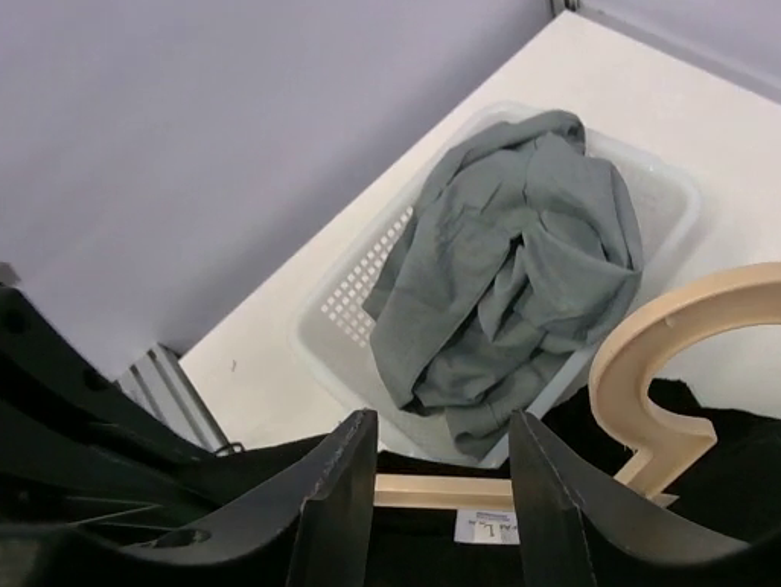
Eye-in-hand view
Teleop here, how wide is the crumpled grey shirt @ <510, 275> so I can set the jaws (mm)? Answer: Probably around 193 millimeters.
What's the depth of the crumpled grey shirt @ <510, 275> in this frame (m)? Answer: About 0.497 meters from the camera.
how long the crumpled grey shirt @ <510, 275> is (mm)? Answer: 277 millimeters, roughly.
